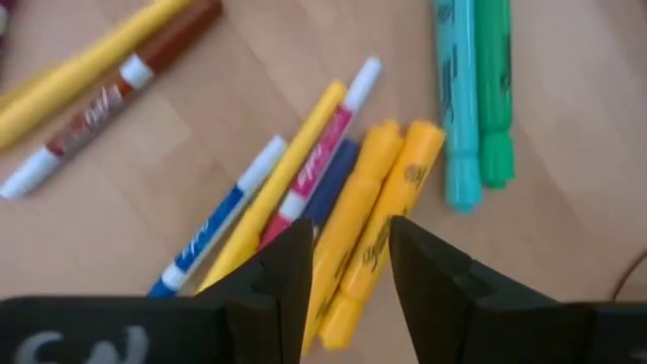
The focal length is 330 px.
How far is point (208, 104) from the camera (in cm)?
16.6
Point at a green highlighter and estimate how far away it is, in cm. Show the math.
Pixel: (492, 21)
Edges: (478, 94), (511, 94)
Apparent span = 511 − 478 = 33 px
Real span ≈ 1.6 cm
Distance from the camera = focal length × real span ÷ apparent span = 330 × 1.6 ÷ 33 = 16.0 cm
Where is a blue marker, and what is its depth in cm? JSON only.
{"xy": [176, 274], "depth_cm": 16.0}
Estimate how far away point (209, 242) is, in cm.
16.1
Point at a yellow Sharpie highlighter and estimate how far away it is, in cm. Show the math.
Pixel: (382, 141)
Edges: (325, 227), (356, 240)
Apparent span = √((356 − 325)² + (240 − 227)²) = 34 px
Real span ≈ 1.6 cm
Distance from the camera = focal length × real span ÷ apparent span = 330 × 1.6 ÷ 34 = 15.5 cm
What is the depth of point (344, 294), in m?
0.16
